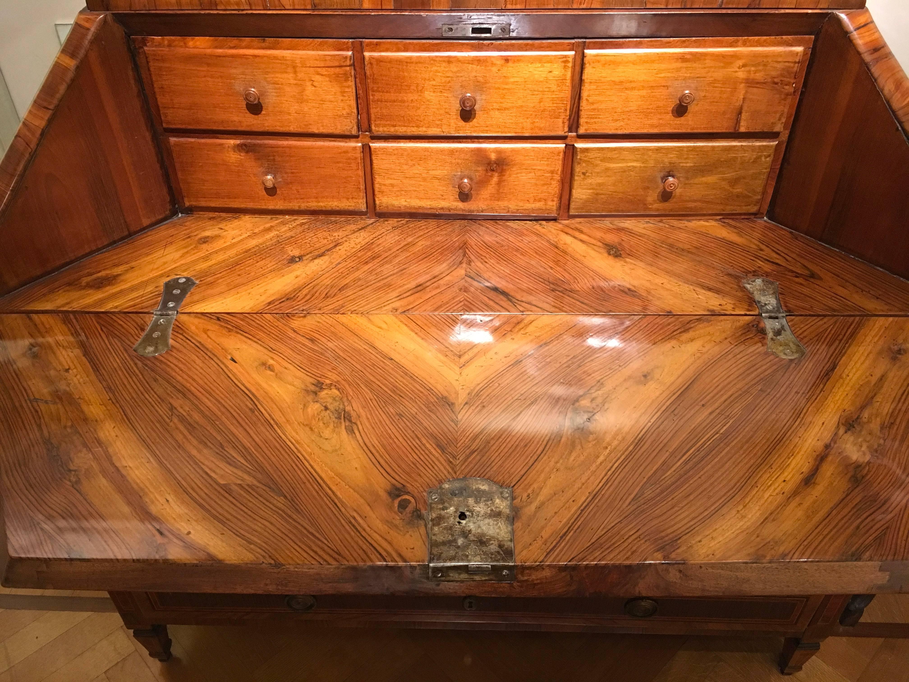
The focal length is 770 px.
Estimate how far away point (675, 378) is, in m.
0.936
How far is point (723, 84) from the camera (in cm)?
108.6
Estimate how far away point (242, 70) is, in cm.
108.8
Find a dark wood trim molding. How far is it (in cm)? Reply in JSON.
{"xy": [435, 20], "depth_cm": 104.4}
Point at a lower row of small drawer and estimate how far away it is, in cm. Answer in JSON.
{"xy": [475, 174], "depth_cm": 116.7}
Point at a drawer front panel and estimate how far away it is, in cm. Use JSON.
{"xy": [499, 606], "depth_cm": 105.1}
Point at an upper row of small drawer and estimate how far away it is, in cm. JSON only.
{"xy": [474, 86], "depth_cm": 109.2}
